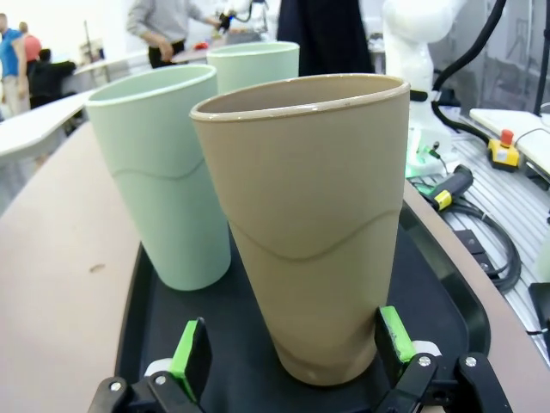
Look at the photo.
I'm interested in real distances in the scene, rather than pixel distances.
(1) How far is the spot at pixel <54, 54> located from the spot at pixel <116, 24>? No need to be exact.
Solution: 1649 millimeters
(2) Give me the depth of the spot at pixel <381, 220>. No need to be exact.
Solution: 100 millimeters
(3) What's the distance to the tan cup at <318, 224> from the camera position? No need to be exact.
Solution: 93 millimeters
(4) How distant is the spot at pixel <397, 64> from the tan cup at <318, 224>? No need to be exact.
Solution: 637 millimeters
